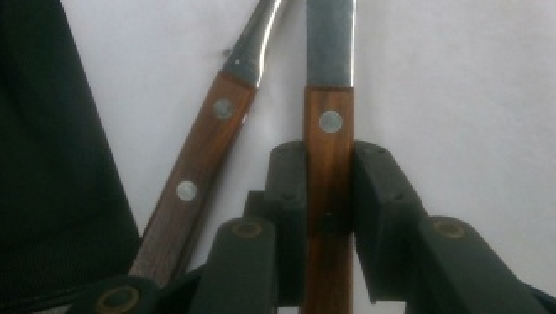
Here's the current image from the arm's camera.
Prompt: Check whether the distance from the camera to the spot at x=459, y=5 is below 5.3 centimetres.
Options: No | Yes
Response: No

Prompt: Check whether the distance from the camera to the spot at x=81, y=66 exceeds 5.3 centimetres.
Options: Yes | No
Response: Yes

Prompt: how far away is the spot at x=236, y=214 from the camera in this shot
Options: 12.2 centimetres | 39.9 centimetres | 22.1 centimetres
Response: 12.2 centimetres

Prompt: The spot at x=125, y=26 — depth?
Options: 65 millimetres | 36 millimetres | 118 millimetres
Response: 118 millimetres

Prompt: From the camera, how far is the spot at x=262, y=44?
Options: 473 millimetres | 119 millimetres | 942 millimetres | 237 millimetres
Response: 119 millimetres

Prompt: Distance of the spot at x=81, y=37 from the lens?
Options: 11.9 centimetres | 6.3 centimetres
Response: 11.9 centimetres

